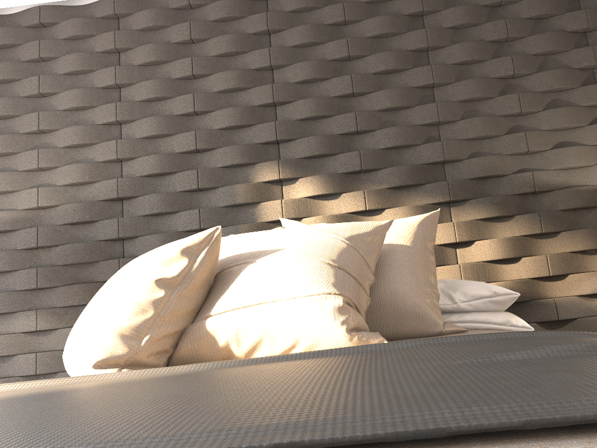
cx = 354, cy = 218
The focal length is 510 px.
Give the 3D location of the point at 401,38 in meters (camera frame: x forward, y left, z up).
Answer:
(2.61, -0.24, 0.92)

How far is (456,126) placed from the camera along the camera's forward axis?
2514mm

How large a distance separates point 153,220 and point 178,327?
51.4 inches

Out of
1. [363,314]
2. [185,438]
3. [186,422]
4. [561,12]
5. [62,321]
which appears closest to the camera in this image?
[185,438]

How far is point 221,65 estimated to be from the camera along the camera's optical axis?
8.65 feet

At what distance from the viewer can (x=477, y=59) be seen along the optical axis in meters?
2.55

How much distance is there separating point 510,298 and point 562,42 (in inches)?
56.0

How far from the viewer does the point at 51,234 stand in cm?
249

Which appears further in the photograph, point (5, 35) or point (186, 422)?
point (5, 35)

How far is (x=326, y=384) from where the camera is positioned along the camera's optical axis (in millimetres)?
650

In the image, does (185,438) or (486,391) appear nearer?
(185,438)

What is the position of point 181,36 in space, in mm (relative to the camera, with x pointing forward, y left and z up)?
(2650, 894, 942)

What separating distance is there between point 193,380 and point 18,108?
2451 mm

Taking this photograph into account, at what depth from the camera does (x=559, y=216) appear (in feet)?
7.87

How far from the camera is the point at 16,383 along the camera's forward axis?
1044 millimetres

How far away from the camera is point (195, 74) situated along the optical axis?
103 inches

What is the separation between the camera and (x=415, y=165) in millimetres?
2466

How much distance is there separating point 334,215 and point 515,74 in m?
1.13

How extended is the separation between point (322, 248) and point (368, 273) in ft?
0.54

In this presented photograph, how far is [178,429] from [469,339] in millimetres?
643

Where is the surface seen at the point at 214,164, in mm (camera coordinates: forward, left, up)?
(2538, 696, 271)

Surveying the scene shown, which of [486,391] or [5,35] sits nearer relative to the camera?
[486,391]

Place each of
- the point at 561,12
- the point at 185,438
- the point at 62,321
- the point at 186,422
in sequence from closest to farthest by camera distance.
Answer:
the point at 185,438, the point at 186,422, the point at 62,321, the point at 561,12
